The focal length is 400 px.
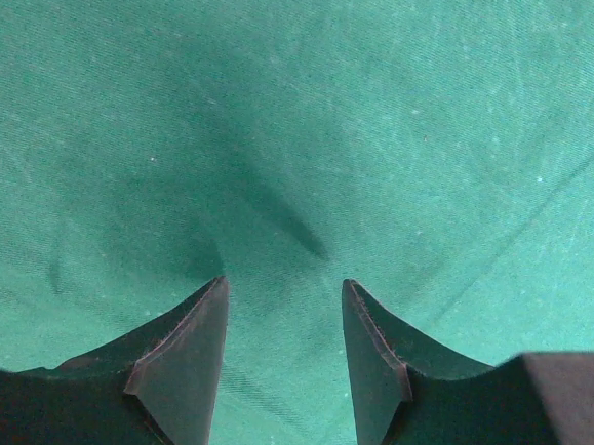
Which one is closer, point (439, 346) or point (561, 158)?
point (439, 346)

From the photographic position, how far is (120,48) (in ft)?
0.40

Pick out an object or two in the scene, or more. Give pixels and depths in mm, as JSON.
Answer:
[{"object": "bare cloth", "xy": [382, 139], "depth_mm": 146}]

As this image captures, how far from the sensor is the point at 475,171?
0.510ft

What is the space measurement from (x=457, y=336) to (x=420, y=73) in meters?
0.12

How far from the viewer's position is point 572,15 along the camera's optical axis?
0.14 meters

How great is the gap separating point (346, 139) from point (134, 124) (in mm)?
71

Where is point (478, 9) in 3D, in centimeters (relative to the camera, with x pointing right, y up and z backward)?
(6.0, 7.1, -13.4)

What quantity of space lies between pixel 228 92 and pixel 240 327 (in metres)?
0.09

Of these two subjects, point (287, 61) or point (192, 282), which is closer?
point (287, 61)

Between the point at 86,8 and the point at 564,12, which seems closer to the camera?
the point at 86,8

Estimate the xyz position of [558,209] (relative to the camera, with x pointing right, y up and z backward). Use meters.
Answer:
(0.111, 0.005, -0.168)

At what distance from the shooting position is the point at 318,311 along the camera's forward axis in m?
0.17

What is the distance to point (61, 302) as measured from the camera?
5.89 inches

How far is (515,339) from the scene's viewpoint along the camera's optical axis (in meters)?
0.19

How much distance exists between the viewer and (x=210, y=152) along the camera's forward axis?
13.8 cm

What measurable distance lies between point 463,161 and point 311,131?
60mm

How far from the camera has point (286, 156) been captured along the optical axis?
14.3 centimetres
